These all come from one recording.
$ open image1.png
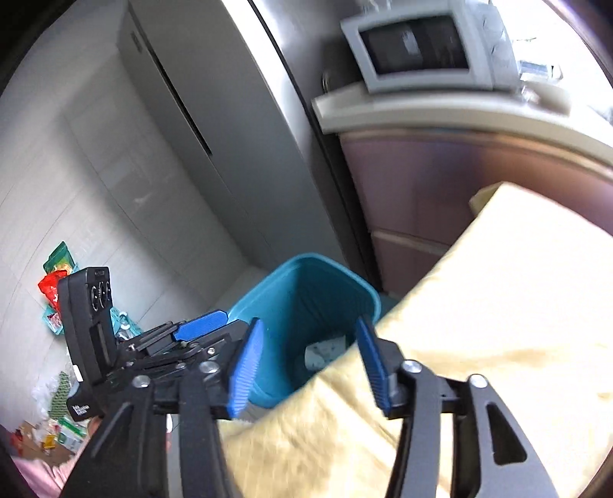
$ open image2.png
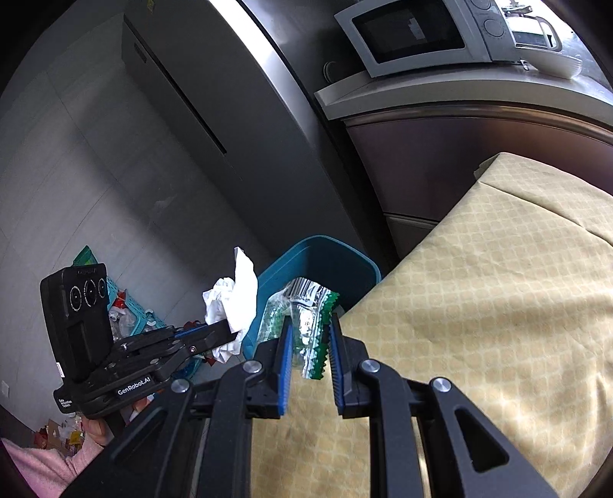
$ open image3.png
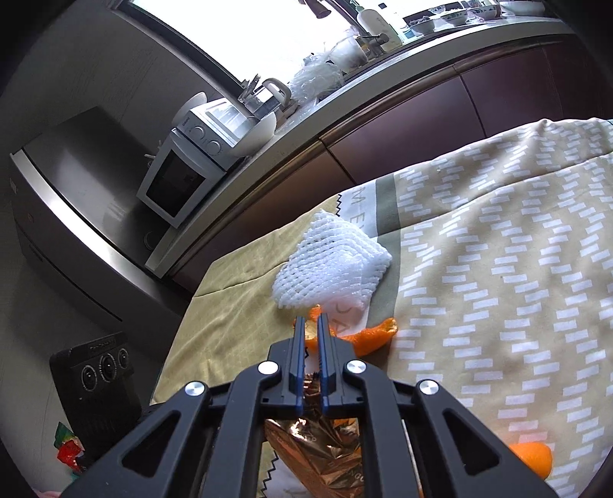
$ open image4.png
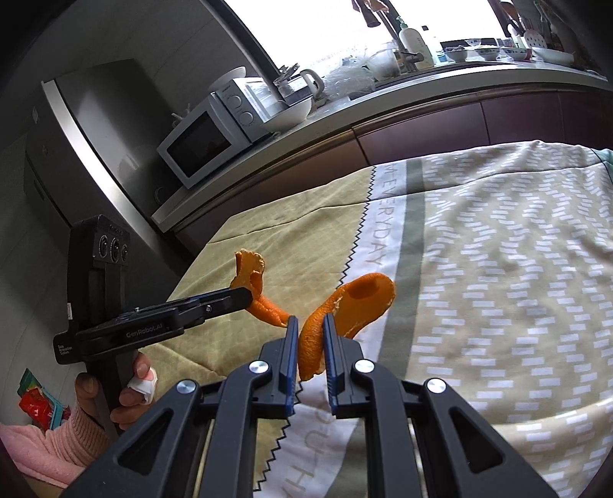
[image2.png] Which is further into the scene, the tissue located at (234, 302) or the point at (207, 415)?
The farther one is the tissue located at (234, 302).
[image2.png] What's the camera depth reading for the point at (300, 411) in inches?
Approximately 5.8 in.
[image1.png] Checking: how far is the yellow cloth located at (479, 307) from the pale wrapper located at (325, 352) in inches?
Estimated: 11.8 in.
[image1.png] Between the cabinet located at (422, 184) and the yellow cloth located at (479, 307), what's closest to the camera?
Should be the yellow cloth.
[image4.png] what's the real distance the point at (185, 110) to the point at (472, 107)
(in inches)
Best guess: 43.7 in.
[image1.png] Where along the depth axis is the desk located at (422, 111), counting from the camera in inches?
That's 13.7 in.
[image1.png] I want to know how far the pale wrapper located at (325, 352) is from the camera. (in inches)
Roughly 16.0 in from the viewpoint.
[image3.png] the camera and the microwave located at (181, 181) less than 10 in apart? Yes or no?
no
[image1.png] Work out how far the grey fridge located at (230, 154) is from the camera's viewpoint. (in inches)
Maybe 29.1 in.
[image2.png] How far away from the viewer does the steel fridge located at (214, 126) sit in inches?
28.6 in or so.
